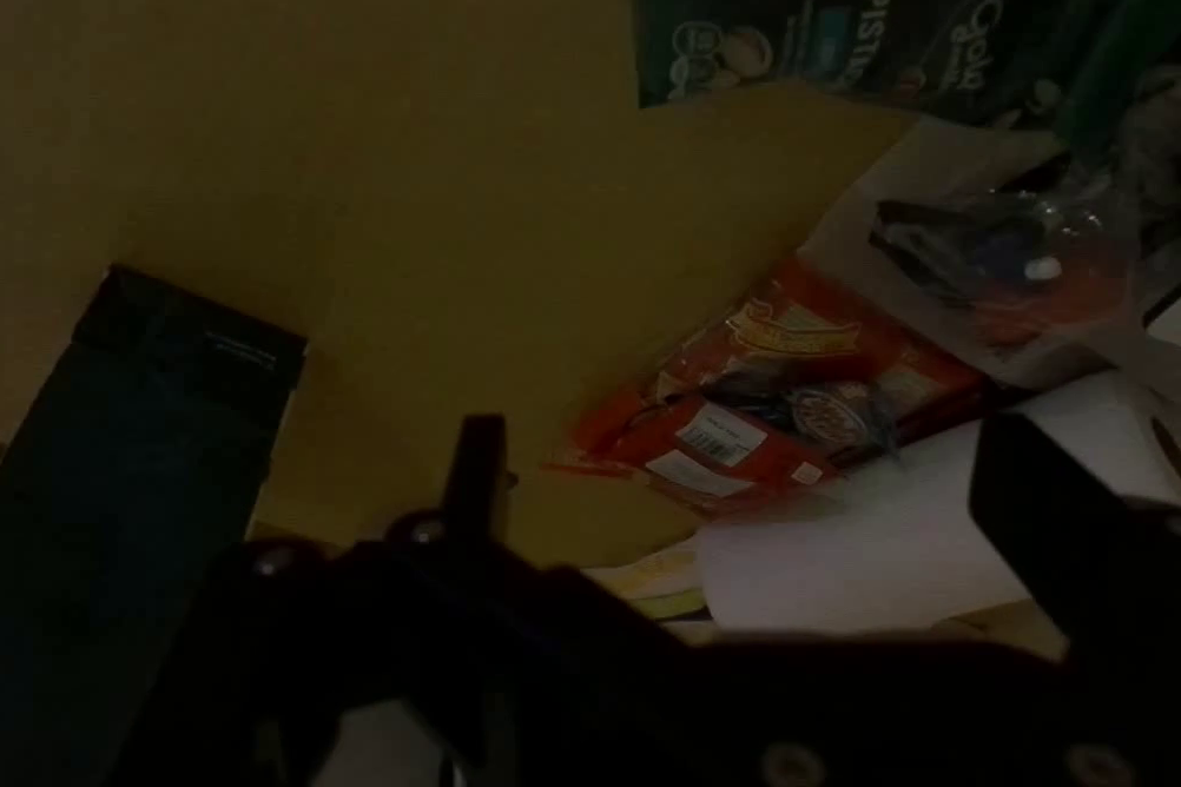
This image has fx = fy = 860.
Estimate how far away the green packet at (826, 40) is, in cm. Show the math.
Physical size ≈ 18.6 cm
Opposite edges: (635, 40), (1173, 40)
Size in pixels = 1173 - 635 = 538 px
Depth = focal length · physical size / size in pixels = 860 · 18.6 / 538 = 29.7 cm
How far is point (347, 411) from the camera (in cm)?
54.9
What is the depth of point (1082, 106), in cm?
31.5
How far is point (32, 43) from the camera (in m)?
0.346
